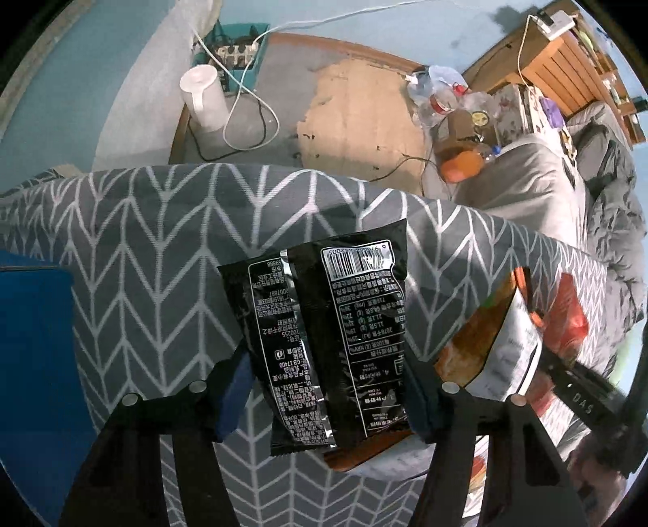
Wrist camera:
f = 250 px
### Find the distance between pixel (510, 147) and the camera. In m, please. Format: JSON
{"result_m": 0.620}

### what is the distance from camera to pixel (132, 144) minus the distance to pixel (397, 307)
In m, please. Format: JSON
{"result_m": 0.348}

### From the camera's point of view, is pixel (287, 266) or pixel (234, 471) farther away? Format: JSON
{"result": "pixel (234, 471)"}

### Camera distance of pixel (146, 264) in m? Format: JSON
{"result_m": 0.111}

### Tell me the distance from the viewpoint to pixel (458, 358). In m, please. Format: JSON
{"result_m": 0.113}

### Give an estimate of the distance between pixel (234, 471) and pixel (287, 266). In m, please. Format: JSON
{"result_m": 0.150}

